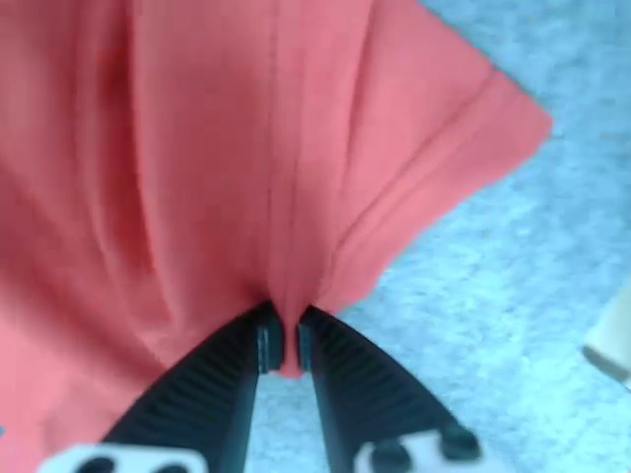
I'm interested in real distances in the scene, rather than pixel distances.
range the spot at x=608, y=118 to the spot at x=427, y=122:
0.048 m.
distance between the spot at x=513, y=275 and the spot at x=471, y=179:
0.043 m.
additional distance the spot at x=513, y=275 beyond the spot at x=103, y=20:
0.042 m.
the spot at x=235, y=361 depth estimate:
0.104 m.
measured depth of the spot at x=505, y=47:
0.103 m.
